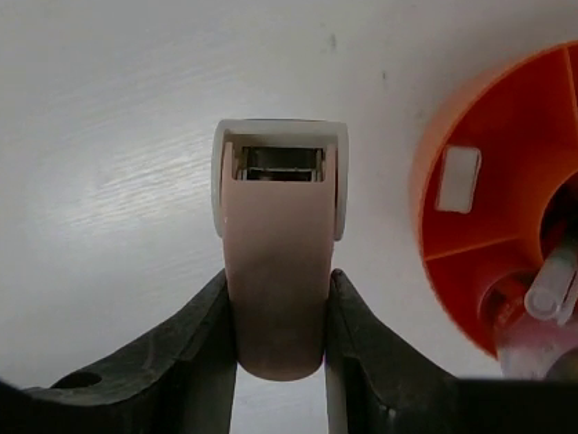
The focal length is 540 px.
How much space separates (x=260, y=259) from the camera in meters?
0.12

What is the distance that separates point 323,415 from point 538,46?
266 millimetres

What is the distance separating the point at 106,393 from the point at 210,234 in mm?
281

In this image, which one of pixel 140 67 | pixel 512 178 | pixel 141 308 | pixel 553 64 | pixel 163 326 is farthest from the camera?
pixel 141 308

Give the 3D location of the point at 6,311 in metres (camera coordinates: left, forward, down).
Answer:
(0.196, 0.379, 0.066)

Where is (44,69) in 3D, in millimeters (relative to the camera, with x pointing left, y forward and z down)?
(152, 337, -91)

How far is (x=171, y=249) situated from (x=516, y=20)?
248 millimetres

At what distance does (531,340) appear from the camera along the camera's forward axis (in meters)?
0.19

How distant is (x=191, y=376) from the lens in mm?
84

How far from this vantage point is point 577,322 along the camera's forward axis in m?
0.19

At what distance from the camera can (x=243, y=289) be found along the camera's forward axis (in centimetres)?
12.7

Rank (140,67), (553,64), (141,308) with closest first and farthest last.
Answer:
(553,64) → (140,67) → (141,308)

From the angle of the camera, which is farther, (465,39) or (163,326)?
(465,39)

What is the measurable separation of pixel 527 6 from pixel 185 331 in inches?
11.10

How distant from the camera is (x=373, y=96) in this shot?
31.6 cm

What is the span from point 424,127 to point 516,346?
0.15 meters

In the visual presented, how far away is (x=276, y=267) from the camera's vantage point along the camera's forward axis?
0.12m

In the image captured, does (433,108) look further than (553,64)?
Yes

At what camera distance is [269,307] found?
0.13m

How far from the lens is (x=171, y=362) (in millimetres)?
85

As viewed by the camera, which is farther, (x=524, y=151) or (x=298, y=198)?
(x=524, y=151)

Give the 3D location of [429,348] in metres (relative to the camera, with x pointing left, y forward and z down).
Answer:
(-0.090, 0.345, 0.085)

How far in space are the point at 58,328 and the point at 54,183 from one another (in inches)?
4.00
